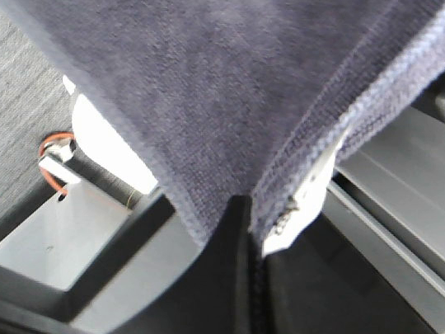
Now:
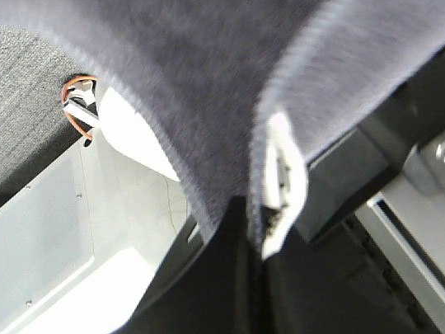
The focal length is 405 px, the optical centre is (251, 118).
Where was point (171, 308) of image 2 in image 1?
on the gripper
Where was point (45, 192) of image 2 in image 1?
[15, 251]
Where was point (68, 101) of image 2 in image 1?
[45, 156]
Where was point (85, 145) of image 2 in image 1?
[59, 200]
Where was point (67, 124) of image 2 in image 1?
[43, 183]
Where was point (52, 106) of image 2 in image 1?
[28, 165]
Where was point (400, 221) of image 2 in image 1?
[347, 181]
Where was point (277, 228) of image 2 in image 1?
on the gripper
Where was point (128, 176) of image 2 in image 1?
[101, 225]
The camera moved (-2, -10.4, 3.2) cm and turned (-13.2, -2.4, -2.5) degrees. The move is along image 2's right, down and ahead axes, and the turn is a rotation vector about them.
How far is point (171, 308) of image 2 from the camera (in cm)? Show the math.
In image 1: it moves with the camera, so can't triangulate
Estimated depth ≈ 6.5 cm
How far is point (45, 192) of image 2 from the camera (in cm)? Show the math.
In image 1: (15, 251)
Lens distortion: small
With the camera's turn undone = (15, 251) rotated by (13.2, 2.4, 2.5) degrees = (44, 142)
Shift in y = 142 − 192 = -50 px
Pixels from centre = 142 − 118 = 24 px
Depth = (focal length × move down − pixels from centre × move ahead) / shift = (405 × (-10.4) − 24 × 3.2) / (-50) = (-4212 − 76.8) / (-50) = -4288.8 / (-50) = 85.8 cm
